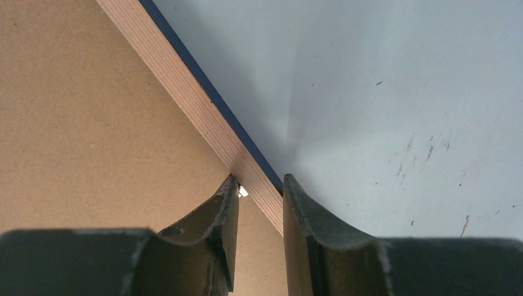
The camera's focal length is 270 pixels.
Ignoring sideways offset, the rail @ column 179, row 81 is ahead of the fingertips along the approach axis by 21 mm.
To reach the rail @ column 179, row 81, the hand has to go left.
